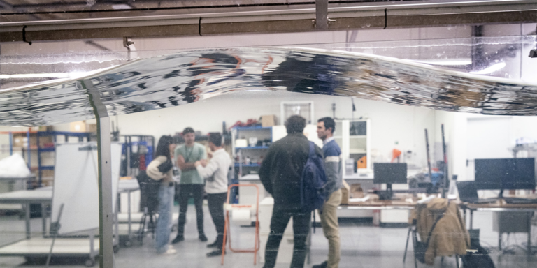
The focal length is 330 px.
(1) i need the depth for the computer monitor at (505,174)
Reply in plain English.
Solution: I'd say 3.29m.
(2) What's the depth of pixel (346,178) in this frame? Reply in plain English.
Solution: 3.37m.
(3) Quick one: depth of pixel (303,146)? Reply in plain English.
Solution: Roughly 3.25m from the viewpoint.
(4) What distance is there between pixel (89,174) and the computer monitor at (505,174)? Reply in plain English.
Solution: I get 4.34m.
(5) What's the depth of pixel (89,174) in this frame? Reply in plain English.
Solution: Looks like 3.66m.
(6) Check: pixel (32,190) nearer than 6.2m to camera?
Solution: yes
